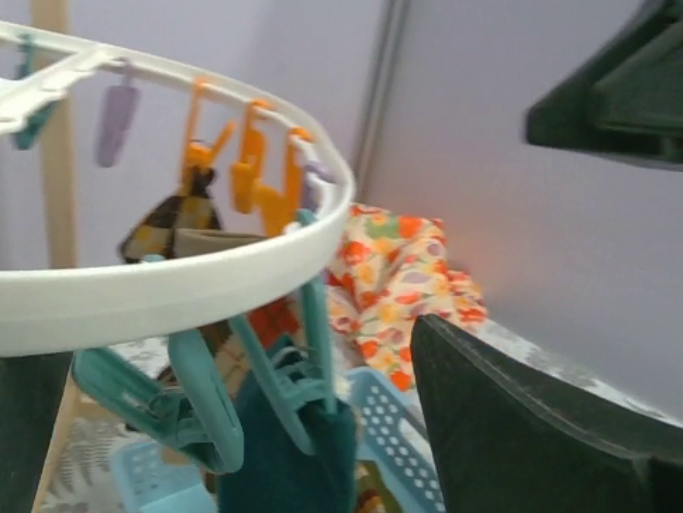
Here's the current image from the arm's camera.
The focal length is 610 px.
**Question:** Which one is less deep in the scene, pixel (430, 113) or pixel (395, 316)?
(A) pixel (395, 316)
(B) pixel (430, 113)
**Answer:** A

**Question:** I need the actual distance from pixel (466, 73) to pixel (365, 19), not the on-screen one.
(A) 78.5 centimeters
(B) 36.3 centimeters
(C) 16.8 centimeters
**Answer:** C

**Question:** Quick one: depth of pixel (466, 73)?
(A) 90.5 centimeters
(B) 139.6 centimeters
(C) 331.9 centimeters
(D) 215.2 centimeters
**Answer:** A

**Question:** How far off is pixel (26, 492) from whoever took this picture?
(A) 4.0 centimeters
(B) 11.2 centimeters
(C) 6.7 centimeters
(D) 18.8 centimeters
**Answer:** B

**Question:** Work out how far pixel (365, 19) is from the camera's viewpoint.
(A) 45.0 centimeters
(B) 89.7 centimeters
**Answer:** B

